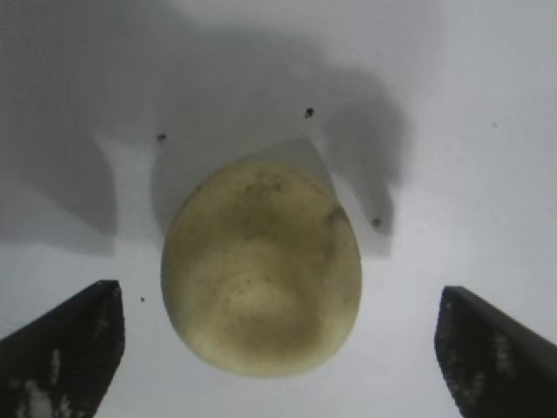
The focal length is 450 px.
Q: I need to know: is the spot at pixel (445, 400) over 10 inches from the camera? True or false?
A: false
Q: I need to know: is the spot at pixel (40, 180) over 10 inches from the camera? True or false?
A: false
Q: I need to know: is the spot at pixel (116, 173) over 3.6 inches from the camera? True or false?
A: true
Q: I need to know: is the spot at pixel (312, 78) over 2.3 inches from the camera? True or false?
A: true
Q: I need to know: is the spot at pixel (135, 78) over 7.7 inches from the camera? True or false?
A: false
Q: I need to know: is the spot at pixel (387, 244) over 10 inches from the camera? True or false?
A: false
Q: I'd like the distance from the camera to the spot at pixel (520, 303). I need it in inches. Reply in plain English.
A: Its depth is about 5.6 inches.
